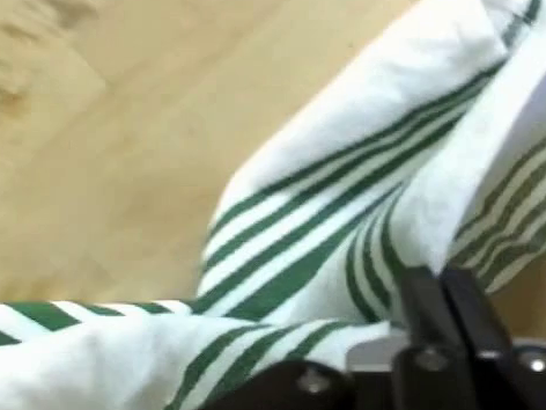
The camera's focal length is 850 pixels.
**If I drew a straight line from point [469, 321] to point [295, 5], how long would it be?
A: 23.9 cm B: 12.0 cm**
A

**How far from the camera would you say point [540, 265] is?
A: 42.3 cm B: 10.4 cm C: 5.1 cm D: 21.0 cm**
A

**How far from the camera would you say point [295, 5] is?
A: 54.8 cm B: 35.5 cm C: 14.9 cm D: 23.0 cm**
B

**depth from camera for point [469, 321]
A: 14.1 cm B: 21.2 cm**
A

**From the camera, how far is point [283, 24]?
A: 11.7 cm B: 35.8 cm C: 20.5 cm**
B

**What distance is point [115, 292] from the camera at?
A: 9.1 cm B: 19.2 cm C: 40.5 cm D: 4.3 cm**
C

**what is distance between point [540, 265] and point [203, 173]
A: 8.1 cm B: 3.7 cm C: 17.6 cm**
C

